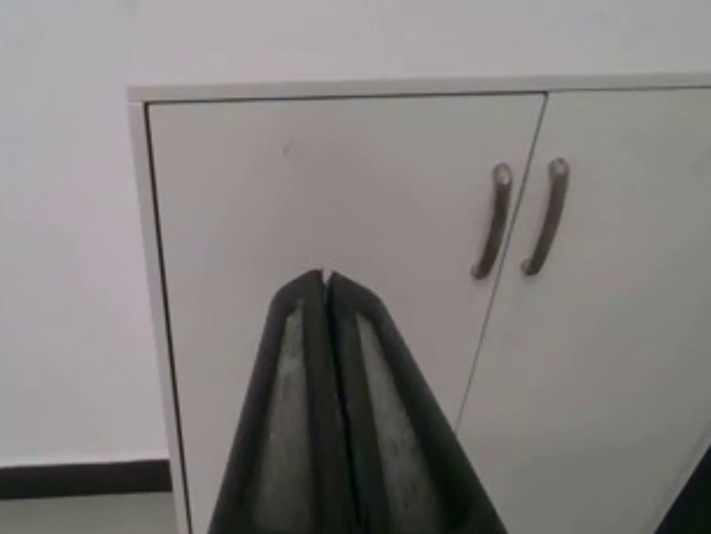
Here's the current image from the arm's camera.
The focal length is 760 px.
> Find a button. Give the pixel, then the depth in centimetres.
There isn't a button in this view.
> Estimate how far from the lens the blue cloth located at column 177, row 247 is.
This image doesn't seem to have a blue cloth in it.
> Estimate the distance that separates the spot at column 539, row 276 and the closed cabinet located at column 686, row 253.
10.6 centimetres
